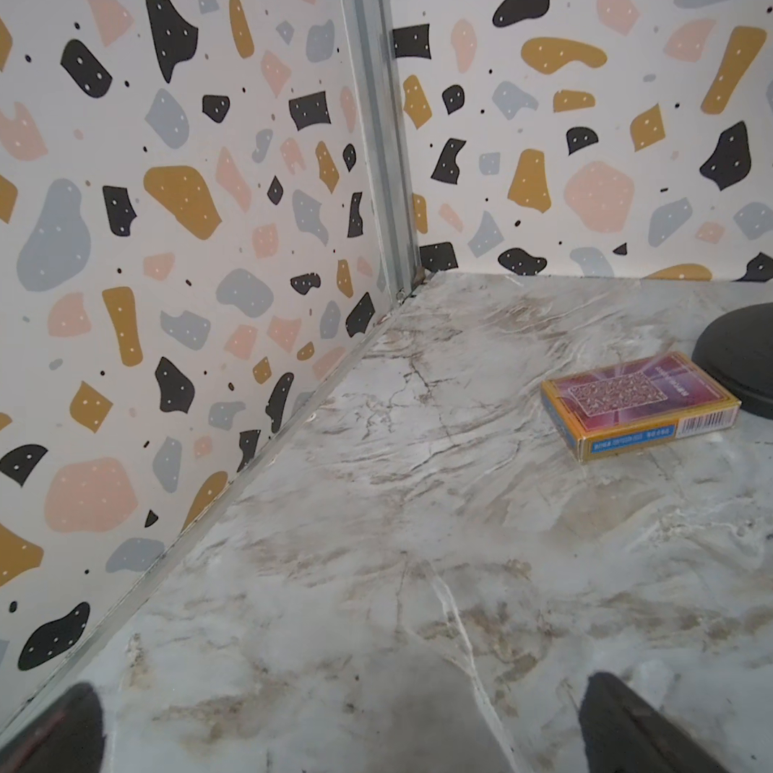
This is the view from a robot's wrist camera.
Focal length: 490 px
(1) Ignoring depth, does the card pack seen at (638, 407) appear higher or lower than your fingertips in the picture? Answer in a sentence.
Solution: The card pack seen at (638, 407) is higher in the picture.
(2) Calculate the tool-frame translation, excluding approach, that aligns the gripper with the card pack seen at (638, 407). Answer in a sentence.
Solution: To center the card pack seen at (638, 407) on the tool axis, the gripper moves 18.0 cm to the right and 2.8 cm down.
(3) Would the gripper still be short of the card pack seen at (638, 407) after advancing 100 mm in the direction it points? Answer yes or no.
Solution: Yes.
